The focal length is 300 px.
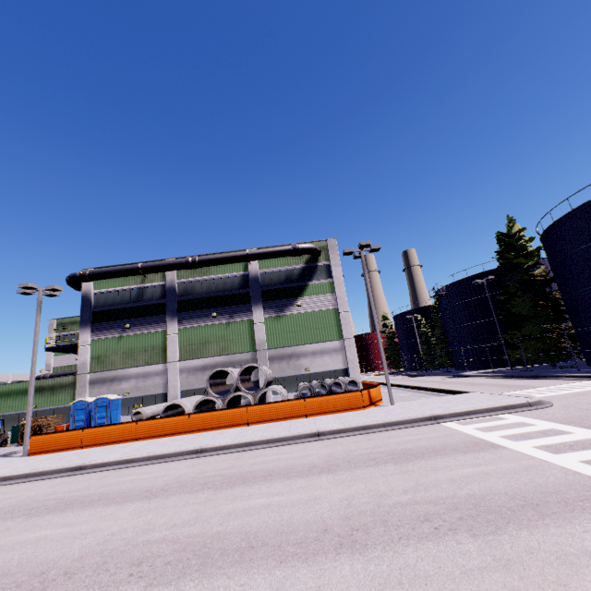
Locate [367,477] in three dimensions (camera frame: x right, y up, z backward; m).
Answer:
(1.83, -4.61, -7.46)

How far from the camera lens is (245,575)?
4355mm

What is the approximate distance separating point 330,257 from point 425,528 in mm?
25290

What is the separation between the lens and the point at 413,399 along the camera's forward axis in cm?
2106

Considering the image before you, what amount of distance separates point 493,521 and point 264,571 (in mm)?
3778

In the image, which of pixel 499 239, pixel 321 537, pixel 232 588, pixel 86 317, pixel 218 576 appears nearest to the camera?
pixel 232 588

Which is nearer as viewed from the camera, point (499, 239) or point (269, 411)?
point (269, 411)

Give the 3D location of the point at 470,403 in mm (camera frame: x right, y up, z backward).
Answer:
(8587, -5279, -14500)

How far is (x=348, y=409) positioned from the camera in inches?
666

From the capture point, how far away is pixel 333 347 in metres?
27.0

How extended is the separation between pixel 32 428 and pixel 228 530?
26831mm

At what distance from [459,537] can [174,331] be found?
26.5m

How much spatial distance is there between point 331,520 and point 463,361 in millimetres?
42115

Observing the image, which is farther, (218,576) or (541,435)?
(541,435)

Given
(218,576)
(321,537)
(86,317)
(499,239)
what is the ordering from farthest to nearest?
(499,239) > (86,317) > (321,537) > (218,576)

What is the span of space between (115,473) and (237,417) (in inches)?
258

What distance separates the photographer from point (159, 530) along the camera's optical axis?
6148 millimetres

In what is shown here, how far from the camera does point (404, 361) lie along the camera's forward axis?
62.7 meters

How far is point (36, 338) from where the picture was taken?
18.2 m

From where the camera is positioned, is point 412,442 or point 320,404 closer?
point 412,442

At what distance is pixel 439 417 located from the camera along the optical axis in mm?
12703

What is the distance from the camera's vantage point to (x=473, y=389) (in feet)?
70.6

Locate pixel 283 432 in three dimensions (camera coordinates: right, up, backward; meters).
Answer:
(-0.57, -6.24, -13.45)
